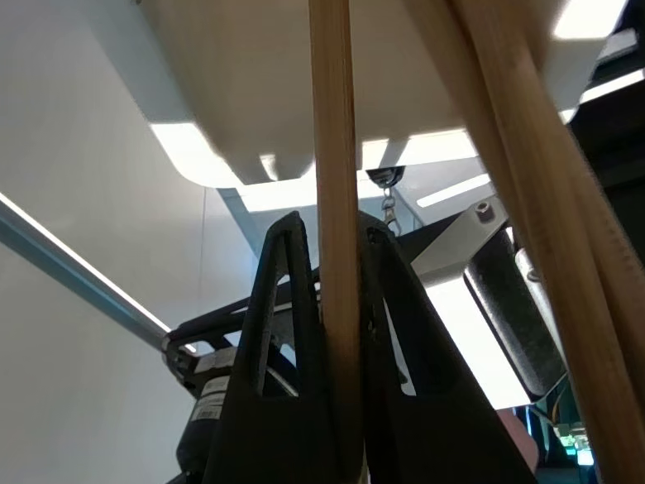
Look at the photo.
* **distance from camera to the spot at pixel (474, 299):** 33 cm
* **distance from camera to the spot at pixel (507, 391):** 38 cm
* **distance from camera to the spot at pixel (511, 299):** 35 cm
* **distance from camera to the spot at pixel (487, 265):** 33 cm
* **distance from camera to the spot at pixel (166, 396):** 59 cm
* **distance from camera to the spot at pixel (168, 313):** 64 cm
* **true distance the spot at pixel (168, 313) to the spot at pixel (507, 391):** 41 cm
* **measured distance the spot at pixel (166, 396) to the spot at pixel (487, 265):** 41 cm
